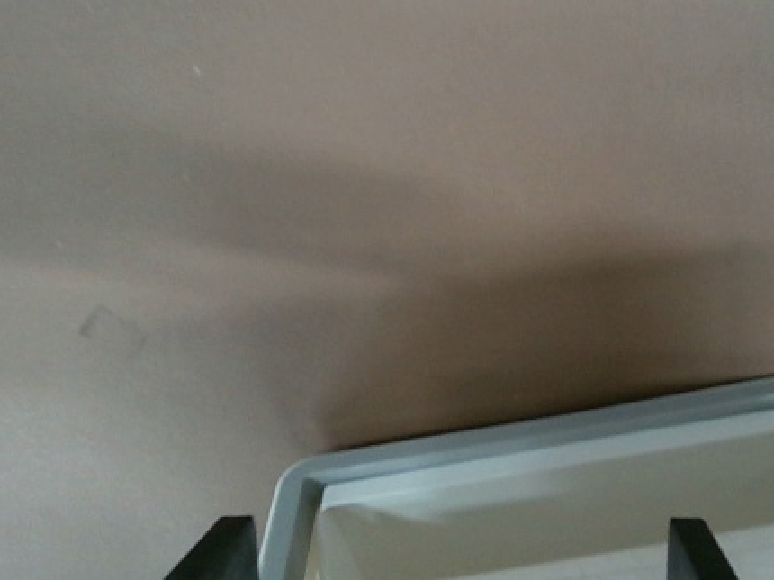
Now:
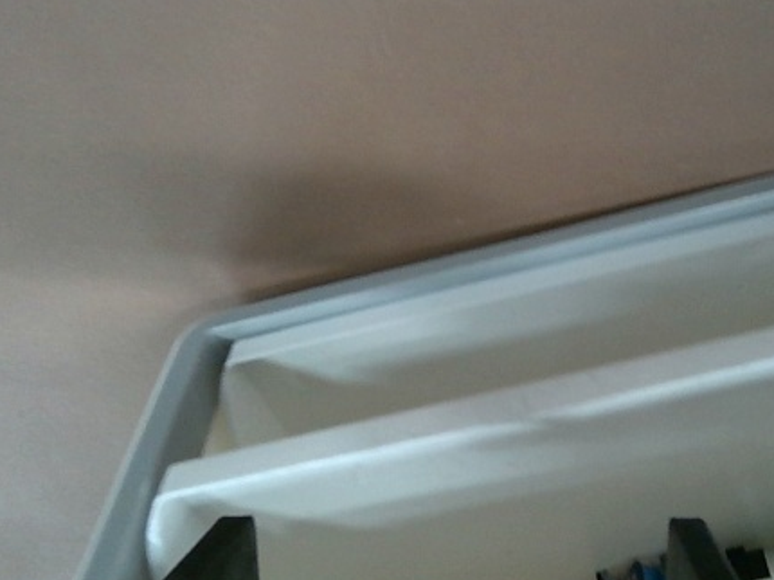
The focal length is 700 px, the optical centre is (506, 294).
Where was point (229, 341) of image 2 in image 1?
[322, 484]
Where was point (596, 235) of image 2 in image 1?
[626, 419]
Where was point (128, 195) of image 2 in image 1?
[253, 365]
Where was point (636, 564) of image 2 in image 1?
out of view
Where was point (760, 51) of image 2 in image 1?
[762, 294]
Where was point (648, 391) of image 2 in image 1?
hidden
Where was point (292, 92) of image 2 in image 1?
[400, 302]
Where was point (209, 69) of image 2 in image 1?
[339, 283]
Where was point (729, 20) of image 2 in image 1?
[741, 273]
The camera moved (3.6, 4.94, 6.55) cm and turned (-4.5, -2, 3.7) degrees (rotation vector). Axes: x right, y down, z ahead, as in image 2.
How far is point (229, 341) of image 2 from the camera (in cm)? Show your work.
In image 1: (322, 484)
Lens distortion: small
Without the rotation = (322, 484) rotated by (4.5, 2, -3.7) degrees = (362, 435)
Shift in x = 362 - 229 = 133 px
Pixels from centre = 362 - 506 = -144 px
Depth = (focal length * move right - pixels from centre * move ahead) / shift = (700 * 3.6 - (-144) * 6.55) / 133 = (2520 - (-943.2)) / 133 = 3463.2 / 133 = 26.0 cm
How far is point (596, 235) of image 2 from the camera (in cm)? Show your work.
In image 1: (626, 419)
Lens distortion: small
Without the rotation = (626, 419) rotated by (4.5, 2, -3.7) degrees = (656, 355)
Shift in y = 355 - 235 = 120 px
Pixels from centre = 355 - 294 = 61 px
Depth = (focal length * move down - pixels from centre * move ahead) / shift = (700 * 4.94 - 61 * 6.55) / 120 = (3458 - 399.55) / 120 = 3058.45 / 120 = 25.5 cm
